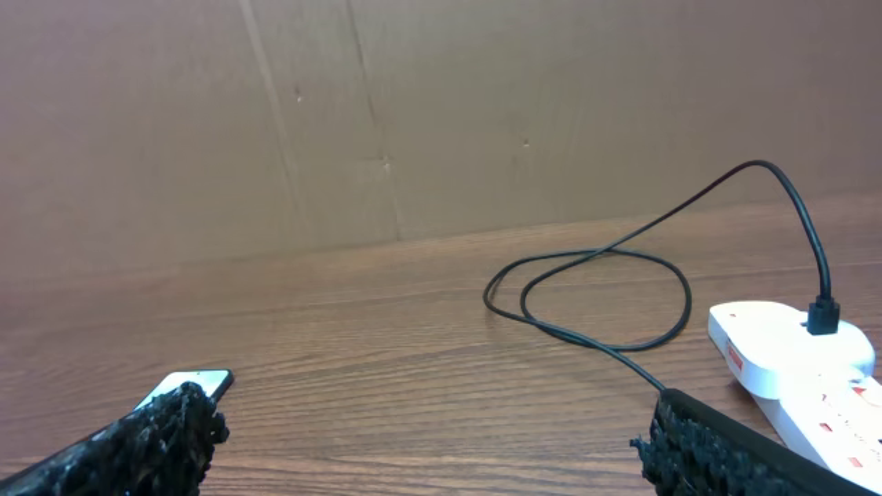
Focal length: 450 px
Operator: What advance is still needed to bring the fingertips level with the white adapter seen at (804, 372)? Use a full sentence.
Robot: In the pointing direction, the distance still to close between the jaws and the white adapter seen at (804, 372) is 13.1 centimeters.
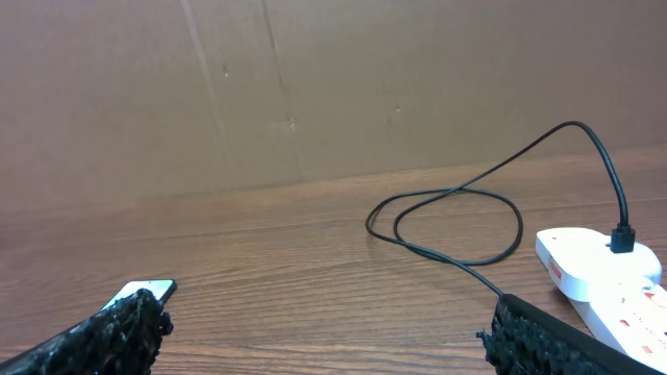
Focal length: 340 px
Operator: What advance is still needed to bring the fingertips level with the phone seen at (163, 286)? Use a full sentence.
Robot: In the pointing direction, the distance still to close between the jaws and the phone seen at (163, 286) is 25.3 centimeters.
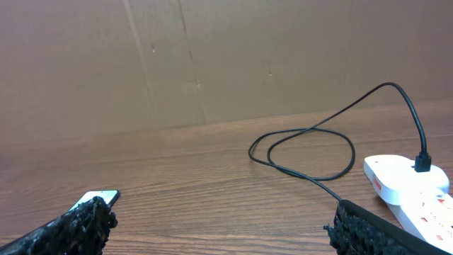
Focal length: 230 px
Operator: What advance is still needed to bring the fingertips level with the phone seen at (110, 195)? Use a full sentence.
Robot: In the pointing direction, the distance still to close between the jaws and the phone seen at (110, 195) is 25.3 centimeters.
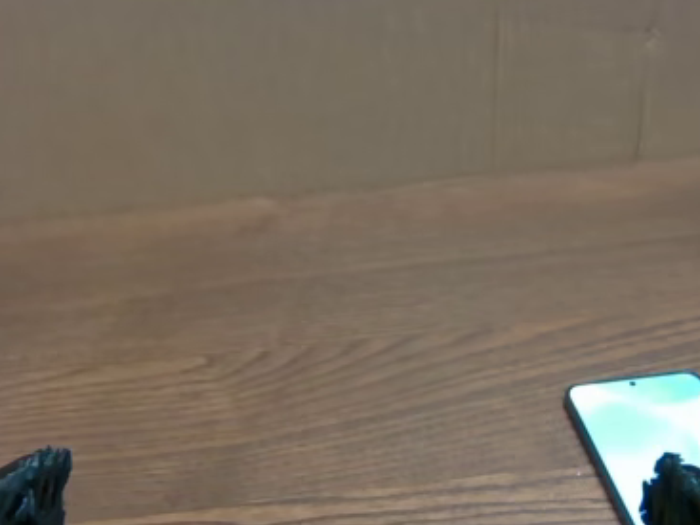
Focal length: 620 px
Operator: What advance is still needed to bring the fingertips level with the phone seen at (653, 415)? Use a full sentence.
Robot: In the pointing direction, the distance still to close between the jaws and the phone seen at (653, 415) is 18.0 centimeters.
